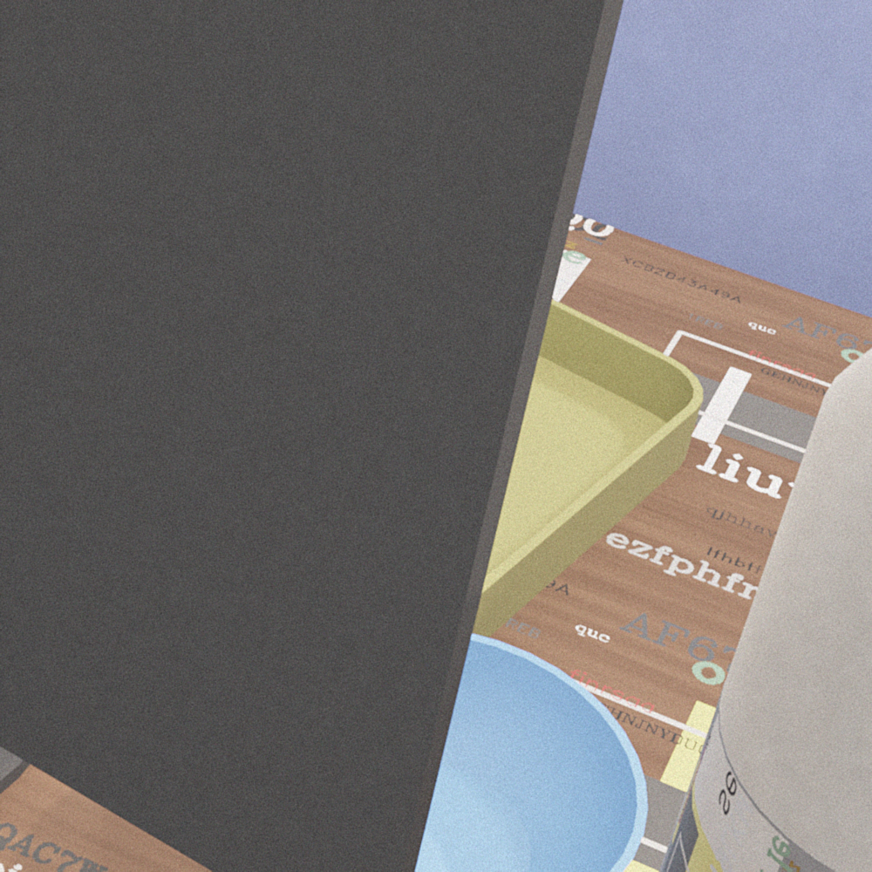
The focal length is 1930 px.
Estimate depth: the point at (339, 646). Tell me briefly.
Approximately 384 mm.
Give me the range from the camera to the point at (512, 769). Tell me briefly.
Close to 599 mm.
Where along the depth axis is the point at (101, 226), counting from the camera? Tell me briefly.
Roughly 366 mm from the viewpoint.
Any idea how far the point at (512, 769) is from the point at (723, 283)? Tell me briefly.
354 mm
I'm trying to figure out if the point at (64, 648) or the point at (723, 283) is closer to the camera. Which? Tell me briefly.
That would be the point at (64, 648).
